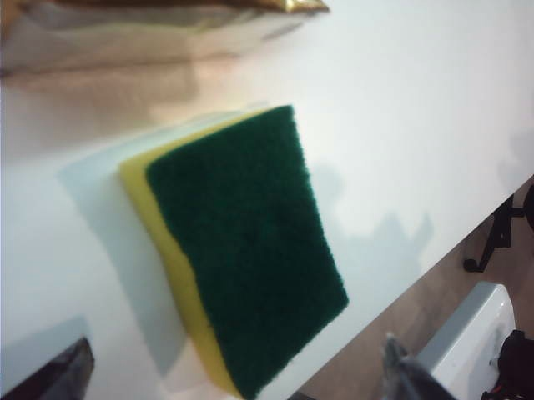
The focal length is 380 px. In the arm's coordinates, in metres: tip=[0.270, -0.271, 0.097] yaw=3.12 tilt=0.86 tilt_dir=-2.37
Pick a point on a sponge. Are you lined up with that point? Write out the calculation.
Sponge: pixel (221, 196)
Where the gripper would land, going straight down: (137, 303)
Gap right in the image ≈ 0.017 m
Gap up in the image ≈ 0.042 m
Image right, in the arm's axes = (cos(yaw), sin(yaw)) = (cos(3.12), sin(3.12)) = (-1.000, 0.022)
Image up, in the arm's axes = (-sin(yaw), cos(yaw)) = (-0.022, -1.000)
Move = gap right × image right + gap up × image up = 0.017 × (-1.000, 0.022) + 0.042 × (-0.022, -1.000) = (-0.018, -0.042) m
New position = tip + move = (0.270, -0.271) + (-0.018, -0.042) = (0.252, -0.313) m
Length of the move = √((-0.018)² + (-0.042)²) = 0.046 m
Lined up (within 0.02 m)? 0.046 ≥ 0.02, so no
